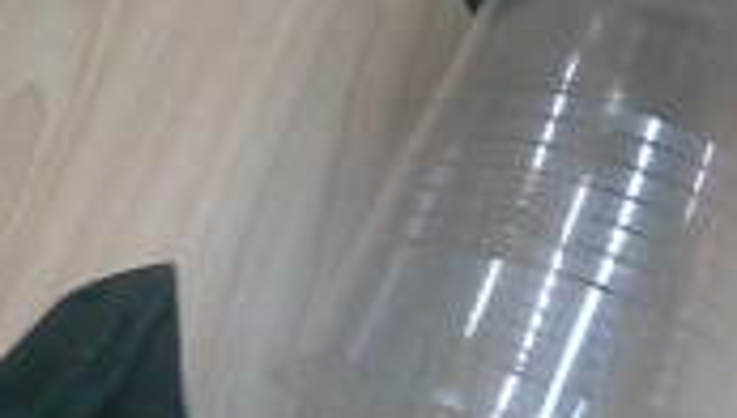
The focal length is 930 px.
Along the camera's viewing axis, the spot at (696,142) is 11.9 centimeters out.
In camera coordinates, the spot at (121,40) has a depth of 28.1 centimeters.
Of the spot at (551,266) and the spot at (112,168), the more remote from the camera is the spot at (112,168).
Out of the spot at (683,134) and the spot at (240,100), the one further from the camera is the spot at (240,100).
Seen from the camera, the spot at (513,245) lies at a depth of 11.2 centimeters.
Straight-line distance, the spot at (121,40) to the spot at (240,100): 4.8 centimeters.
